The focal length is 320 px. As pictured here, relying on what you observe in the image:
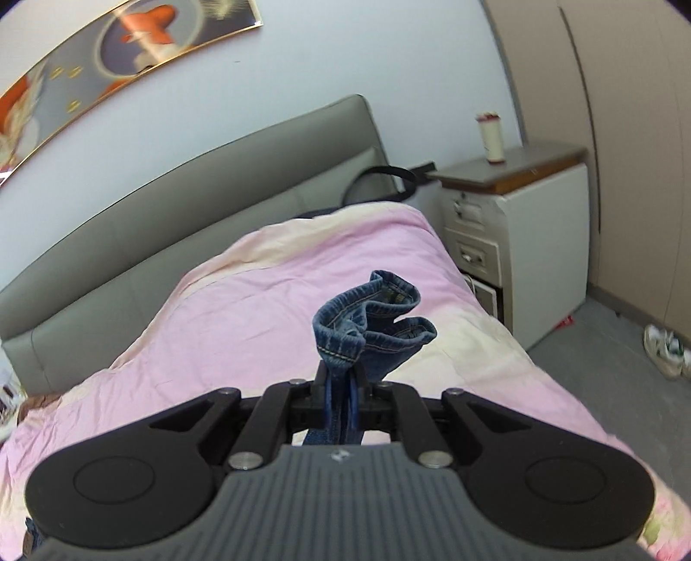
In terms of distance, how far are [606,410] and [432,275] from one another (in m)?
0.907

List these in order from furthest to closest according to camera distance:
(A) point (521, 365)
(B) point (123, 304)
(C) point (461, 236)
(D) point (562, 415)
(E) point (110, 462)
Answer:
(C) point (461, 236) → (B) point (123, 304) → (A) point (521, 365) → (D) point (562, 415) → (E) point (110, 462)

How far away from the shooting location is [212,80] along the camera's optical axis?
93.7cm

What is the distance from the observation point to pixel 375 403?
9.4 centimetres

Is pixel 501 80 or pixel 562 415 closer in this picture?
pixel 562 415

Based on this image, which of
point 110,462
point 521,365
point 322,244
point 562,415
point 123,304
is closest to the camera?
point 110,462

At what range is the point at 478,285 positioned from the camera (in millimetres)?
1147

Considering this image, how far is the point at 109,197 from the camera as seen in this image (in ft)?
3.186

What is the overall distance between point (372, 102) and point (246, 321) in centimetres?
94.7

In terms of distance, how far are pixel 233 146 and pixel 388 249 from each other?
24.46 inches

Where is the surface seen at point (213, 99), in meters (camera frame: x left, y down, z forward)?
(0.454, -0.685, 0.963)

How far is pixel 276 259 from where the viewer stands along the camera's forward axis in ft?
2.676

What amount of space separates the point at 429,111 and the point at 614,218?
3.073 feet

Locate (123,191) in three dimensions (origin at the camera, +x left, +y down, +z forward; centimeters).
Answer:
(80.9, -36.7, 98.2)

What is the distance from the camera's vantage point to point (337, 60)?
1016mm

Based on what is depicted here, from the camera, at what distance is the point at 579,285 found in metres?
1.223

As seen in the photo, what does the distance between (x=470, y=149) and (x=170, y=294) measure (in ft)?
4.320

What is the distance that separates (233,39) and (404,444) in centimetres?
133.3

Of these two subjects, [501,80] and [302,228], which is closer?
[302,228]

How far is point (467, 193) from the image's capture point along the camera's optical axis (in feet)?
3.395

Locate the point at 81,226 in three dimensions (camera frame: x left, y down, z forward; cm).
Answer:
(93.1, -22.9, 88.4)

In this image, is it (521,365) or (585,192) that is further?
(585,192)

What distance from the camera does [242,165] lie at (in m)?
0.943
